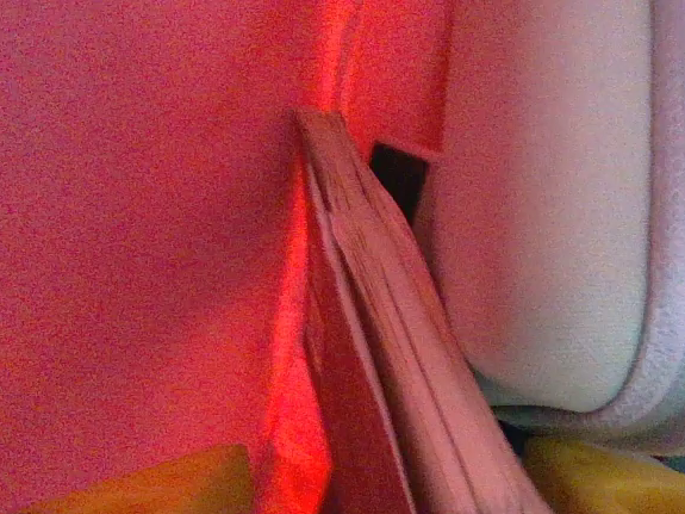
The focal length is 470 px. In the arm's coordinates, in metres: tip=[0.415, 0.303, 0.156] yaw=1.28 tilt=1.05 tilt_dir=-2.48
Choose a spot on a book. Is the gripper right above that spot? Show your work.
Book: at (465, 497)
Spot straight below the gripper: (385, 463)
Gap right in the picture ~ 0.033 m
Gap up in the picture ~ 0.005 m (measured parallel to the ground, though from here the point appears below the landing spot)
Picture right, in the arm's axes = (cos(yaw), sin(yaw)) = (cos(1.28), sin(1.28)) = (0.287, 0.958)
Picture up, in the arm's axes = (-sin(yaw), cos(yaw)) = (-0.958, 0.287)
Move = gap right * picture right + gap up * picture up = 0.033 * (0.287, 0.958) + 0.005 * (-0.958, 0.287) = (0.005, 0.033) m
New position = tip + move = (0.415, 0.303) + (0.005, 0.033) = (0.420, 0.336) m
Length of the move = sqrt(0.005**2 + 0.033**2) = 0.033 m
Lined up (within 0.02 m)? 0.033 >= 0.02, so no
